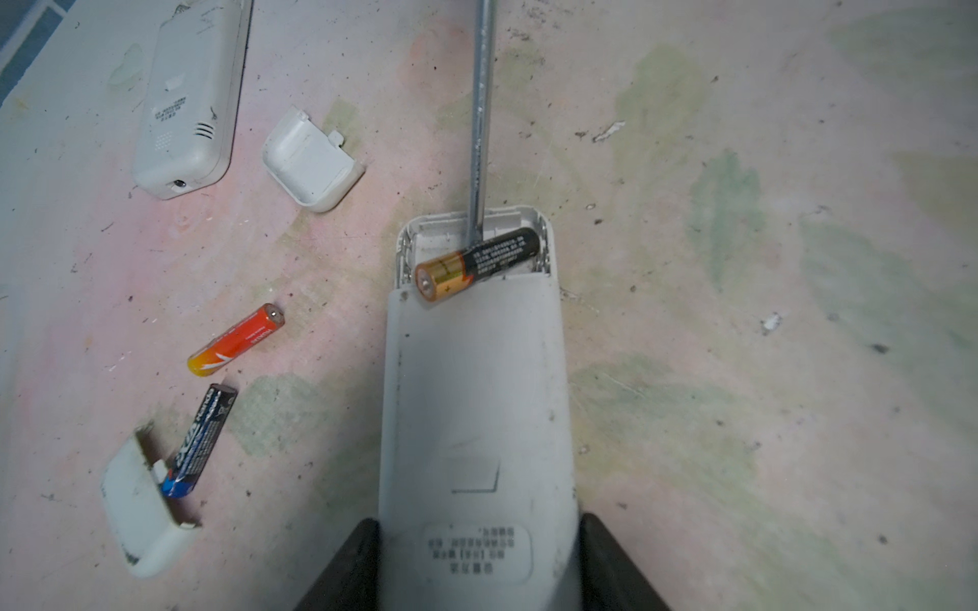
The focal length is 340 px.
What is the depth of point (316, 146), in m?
0.16
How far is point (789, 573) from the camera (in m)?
0.08
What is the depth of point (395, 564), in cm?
8.5
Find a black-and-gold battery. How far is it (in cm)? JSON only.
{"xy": [446, 274], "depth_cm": 9.7}
